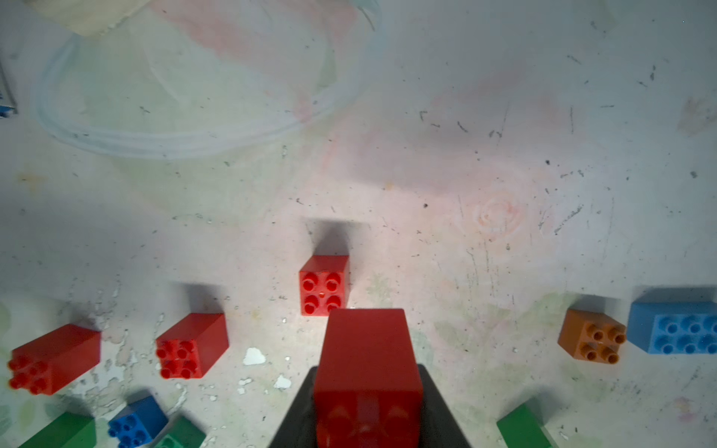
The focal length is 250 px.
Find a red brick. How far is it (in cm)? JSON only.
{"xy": [366, 361], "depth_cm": 7.7}
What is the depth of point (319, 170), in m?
0.202
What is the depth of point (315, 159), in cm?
20.0
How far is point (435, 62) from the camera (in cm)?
18.4
